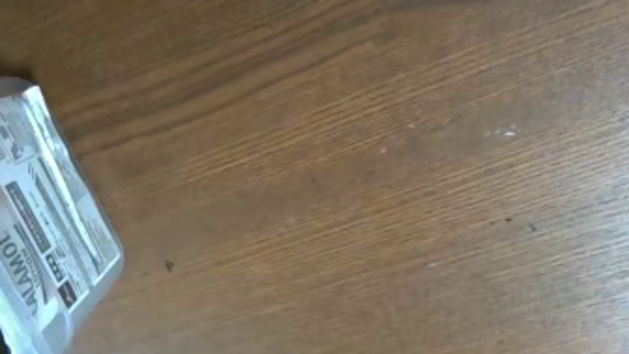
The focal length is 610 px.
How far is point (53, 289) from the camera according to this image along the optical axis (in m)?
0.240

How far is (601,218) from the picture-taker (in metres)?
0.279

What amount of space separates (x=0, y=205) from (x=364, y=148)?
0.502ft

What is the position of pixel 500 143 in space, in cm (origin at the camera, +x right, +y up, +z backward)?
(8.3, 1.5, -27.3)

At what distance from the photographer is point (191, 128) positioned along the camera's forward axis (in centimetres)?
28.7

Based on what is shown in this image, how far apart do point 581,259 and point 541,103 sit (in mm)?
76

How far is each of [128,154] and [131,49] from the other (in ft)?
0.168

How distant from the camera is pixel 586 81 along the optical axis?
0.261 meters

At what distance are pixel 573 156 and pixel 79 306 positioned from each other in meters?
0.223

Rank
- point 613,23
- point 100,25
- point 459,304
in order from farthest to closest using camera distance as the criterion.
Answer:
point 459,304
point 100,25
point 613,23

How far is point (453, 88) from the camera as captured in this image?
0.268 metres

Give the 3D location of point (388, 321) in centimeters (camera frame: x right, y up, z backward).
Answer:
(3.6, -7.0, -30.7)

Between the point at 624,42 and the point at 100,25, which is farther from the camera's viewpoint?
the point at 100,25

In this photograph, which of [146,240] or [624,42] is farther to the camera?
[146,240]

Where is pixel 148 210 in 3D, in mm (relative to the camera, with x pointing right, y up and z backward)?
(-83, -16, -303)

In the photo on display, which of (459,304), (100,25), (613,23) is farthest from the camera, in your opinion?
(459,304)

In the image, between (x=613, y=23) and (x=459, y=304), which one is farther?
(x=459, y=304)

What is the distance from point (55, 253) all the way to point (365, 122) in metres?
0.144

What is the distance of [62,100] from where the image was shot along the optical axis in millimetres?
290

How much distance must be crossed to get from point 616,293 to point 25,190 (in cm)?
26.7

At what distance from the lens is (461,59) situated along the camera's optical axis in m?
0.263

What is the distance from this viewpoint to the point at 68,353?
1.097 ft

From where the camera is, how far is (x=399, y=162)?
0.922 ft
